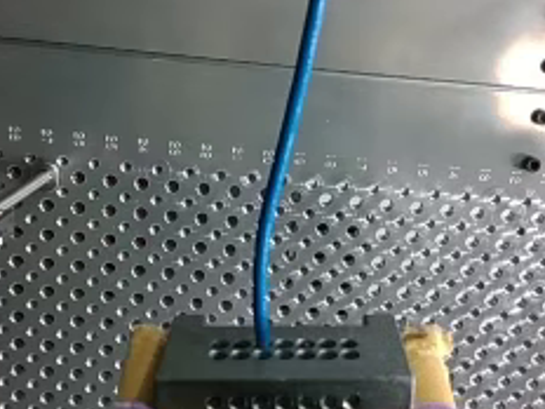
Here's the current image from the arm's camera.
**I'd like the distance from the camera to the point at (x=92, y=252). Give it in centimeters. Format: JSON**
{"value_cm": 47.1}

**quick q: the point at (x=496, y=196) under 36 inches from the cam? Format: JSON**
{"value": true}

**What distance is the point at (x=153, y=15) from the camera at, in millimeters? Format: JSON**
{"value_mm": 431}

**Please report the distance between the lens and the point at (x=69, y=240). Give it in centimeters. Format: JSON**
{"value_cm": 46.6}

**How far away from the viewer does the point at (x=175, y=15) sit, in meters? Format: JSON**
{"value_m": 0.431}

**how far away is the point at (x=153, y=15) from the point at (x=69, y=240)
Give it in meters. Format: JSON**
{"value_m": 0.154}

